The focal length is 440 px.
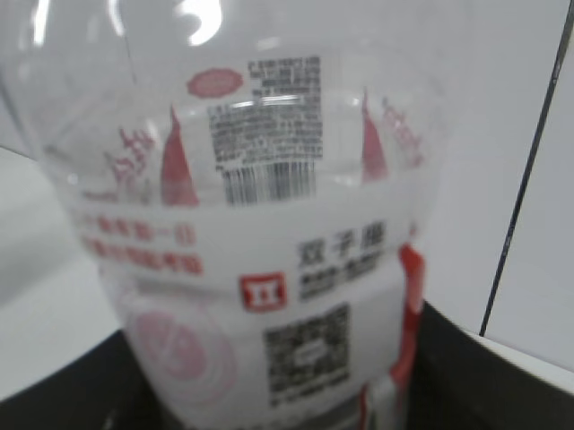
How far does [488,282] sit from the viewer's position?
1.150ft

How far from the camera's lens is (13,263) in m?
0.467

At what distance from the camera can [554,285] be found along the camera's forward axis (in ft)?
1.060

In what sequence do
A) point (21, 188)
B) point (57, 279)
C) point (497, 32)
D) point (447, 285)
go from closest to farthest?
1. point (497, 32)
2. point (447, 285)
3. point (57, 279)
4. point (21, 188)

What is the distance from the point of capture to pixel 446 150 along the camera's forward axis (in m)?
0.317

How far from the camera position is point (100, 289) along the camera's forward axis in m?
0.432

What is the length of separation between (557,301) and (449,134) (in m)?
0.149

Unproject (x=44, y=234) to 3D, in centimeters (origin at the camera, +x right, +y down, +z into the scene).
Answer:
(-28.6, 4.2, 51.8)

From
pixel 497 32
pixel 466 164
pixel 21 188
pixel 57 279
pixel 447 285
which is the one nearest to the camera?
pixel 497 32

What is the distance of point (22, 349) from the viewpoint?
14.37 inches

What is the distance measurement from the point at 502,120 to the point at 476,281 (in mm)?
135

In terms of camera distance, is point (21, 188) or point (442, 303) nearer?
point (442, 303)

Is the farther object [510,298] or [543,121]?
[510,298]

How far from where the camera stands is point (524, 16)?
25.9 cm

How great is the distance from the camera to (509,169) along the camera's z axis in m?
0.303

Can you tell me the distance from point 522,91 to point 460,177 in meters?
0.073

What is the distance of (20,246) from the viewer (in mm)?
495

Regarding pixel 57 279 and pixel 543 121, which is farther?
pixel 57 279

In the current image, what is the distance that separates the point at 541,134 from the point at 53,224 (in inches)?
20.37

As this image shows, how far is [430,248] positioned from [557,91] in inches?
5.95

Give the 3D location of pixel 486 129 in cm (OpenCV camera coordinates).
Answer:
(13.4, -4.7, 30.0)

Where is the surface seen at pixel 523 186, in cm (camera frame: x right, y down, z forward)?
(15.9, -0.8, 30.2)

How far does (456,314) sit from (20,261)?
0.440m
